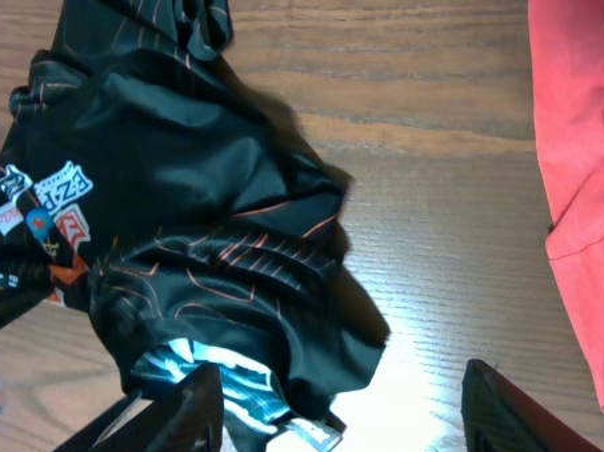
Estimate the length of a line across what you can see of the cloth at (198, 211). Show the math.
Real span ≈ 26.9 cm
Edge pixels: (13, 91), (334, 299)
Span in the image = √((334 − 13)² + (299 − 91)²) = 382 px
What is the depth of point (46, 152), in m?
0.282
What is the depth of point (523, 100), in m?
0.249
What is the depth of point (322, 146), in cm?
28.1
